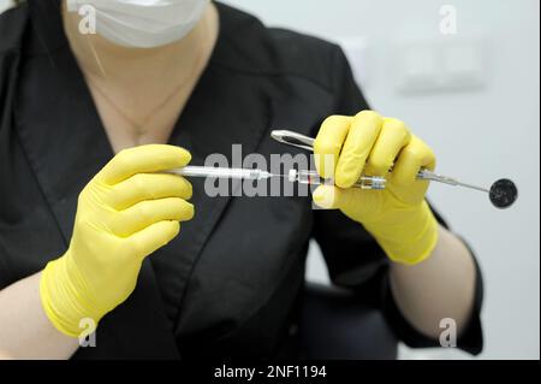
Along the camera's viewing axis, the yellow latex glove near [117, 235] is 76.5 cm out.
